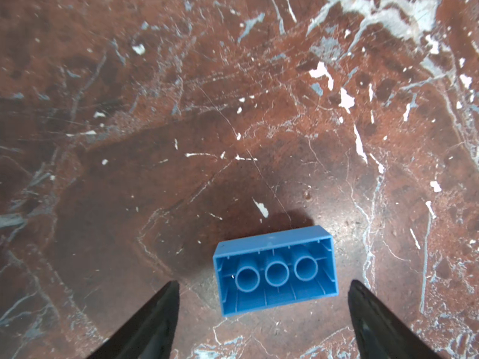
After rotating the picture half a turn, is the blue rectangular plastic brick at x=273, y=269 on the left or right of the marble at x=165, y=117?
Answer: Left.
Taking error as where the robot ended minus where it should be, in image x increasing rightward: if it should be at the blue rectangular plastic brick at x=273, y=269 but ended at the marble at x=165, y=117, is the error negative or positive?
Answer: Negative.
